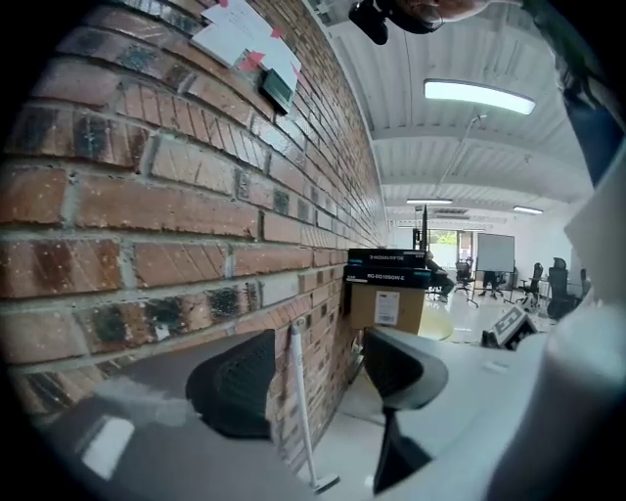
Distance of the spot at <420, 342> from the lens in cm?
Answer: The depth is 5.7 cm.
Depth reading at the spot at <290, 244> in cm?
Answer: The spot at <290, 244> sits about 31.6 cm away.
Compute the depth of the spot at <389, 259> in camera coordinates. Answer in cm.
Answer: 62.8 cm.
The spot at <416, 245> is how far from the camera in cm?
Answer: I'd estimate 186.4 cm.
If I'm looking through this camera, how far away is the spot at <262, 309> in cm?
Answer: Estimated at 24.9 cm.
